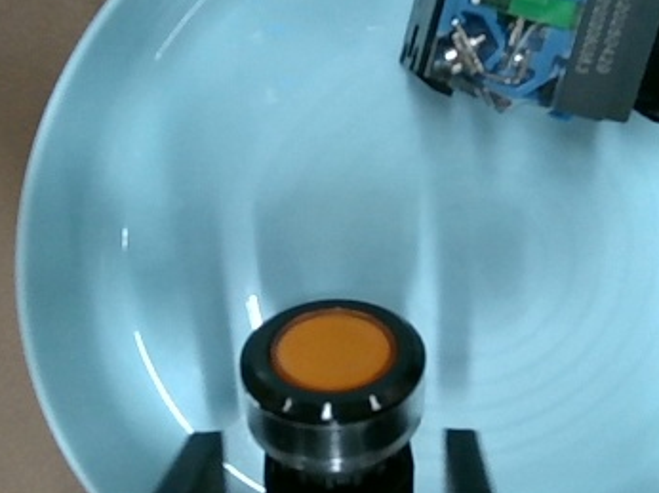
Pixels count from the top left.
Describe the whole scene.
A glossy light blue plate fills most of the view, resting on a brown surface. An orange-topped push button with a black rim is at the bottom between two dark gripper fingers, and a blue, green and dark gray electrical component with metal parts is at the top right.
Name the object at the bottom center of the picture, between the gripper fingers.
An orange push button with a black rim
Looking at this photo, what's the depth of the light blue plate at pixel (149, 204)? [centimeters] Roughly is fine. Don't use digits.
Fifteen centimetres.
The surface at (216, 299) nearer to the lens than the orange switch at pixel (334, 385)? True or false?
False.
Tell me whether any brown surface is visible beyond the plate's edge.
Yes, on the left side.
Give me the depth of the surface at (553, 434). [centimeters] Roughly is fine. Don't use digits.
Nineteen centimetres.
distance the surface at (486, 80) and the light blue plate at pixel (149, 204)
[centimeters] Roughly is fine. Don't use digits.
Seven centimetres.
